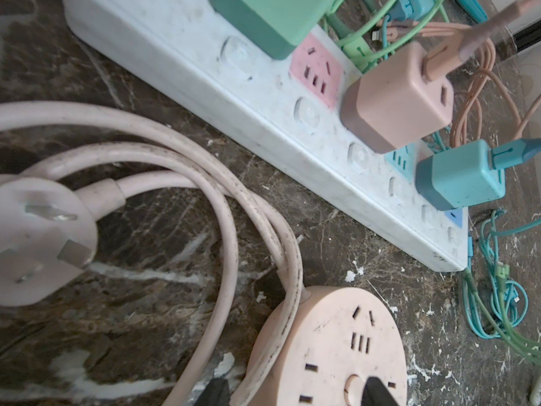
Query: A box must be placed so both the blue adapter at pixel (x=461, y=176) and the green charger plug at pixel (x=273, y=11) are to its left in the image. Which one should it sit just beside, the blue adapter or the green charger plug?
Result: the blue adapter
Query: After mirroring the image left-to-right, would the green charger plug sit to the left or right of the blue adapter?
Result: right
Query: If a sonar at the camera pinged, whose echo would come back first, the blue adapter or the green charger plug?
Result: the green charger plug
